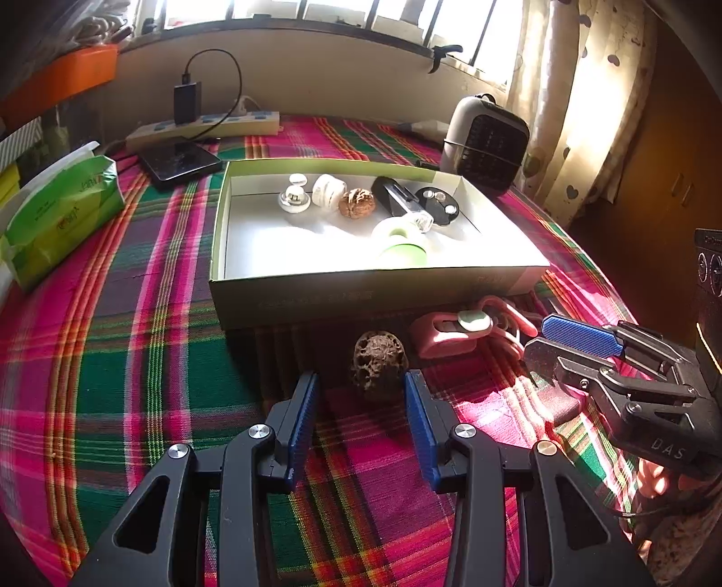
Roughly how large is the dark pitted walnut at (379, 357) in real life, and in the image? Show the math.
Physical size ≈ 3.2 cm
Edges: (379, 331), (379, 401)
Apparent size = 401 - 331 = 70 px
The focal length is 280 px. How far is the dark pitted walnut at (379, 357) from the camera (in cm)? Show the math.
Depth = focal length * physical size / apparent size = 280 * 3.2 / 70 = 12.8 cm
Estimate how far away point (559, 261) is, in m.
0.29
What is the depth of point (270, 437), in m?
0.07
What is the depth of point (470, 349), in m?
0.16
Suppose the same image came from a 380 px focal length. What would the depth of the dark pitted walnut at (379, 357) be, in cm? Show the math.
Depth = focal length * physical size / apparent size = 380 * 3.2 / 70 = 17.4 cm
